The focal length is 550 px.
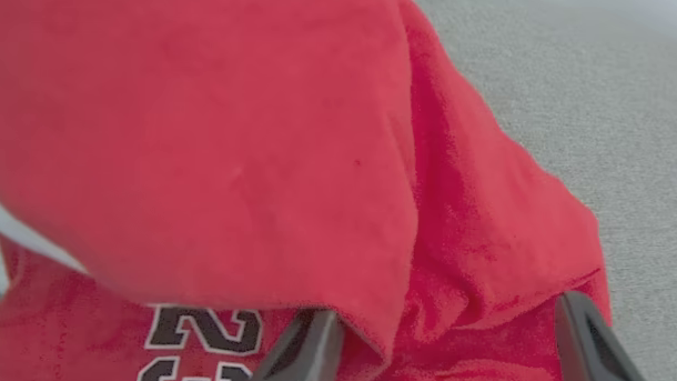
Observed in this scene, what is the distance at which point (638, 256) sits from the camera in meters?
0.24

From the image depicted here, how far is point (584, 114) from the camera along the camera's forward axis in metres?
0.29

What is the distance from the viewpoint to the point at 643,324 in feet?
0.73

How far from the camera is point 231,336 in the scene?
14.4 cm

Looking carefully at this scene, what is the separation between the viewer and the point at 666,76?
1.121 ft

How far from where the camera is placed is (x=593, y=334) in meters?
0.09

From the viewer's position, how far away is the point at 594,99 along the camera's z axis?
0.983ft

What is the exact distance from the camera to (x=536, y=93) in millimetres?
286
